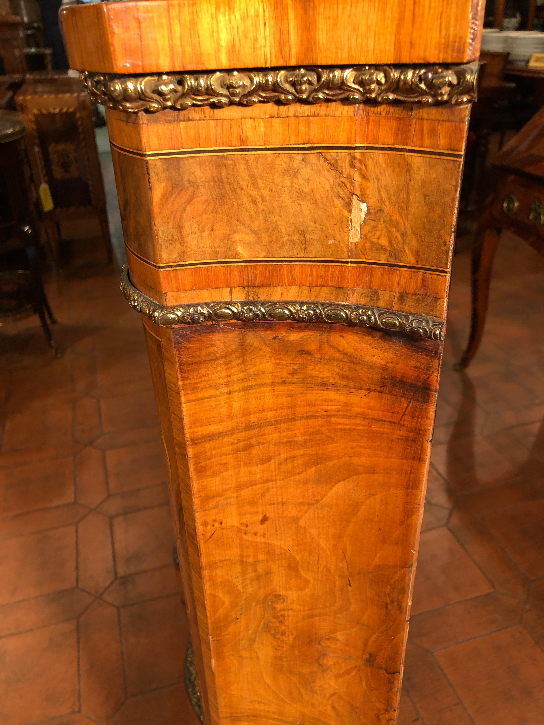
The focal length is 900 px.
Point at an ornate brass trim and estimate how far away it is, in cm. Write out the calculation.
Location: (284, 85)
Edge pixels: (90, 91), (476, 80)
Size in the image = √((476 - 90)² + (91 - 80)²) = 386 px
True size ≈ 36.0 cm
Distance from the camera = focal length × true size / size in the image = 900 × 36.0 / 386 = 83.9 cm
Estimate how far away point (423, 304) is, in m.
0.893
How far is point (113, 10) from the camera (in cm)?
83.0
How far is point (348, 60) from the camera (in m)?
0.840
